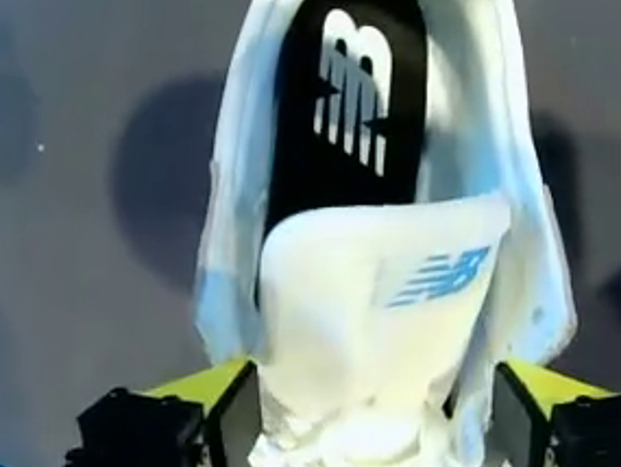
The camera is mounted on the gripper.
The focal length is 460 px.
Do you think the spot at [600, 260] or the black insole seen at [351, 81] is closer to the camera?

the black insole seen at [351, 81]

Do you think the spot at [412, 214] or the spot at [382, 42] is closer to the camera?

the spot at [412, 214]

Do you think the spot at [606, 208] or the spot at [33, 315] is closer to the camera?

the spot at [606, 208]

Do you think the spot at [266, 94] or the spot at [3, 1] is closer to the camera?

the spot at [266, 94]

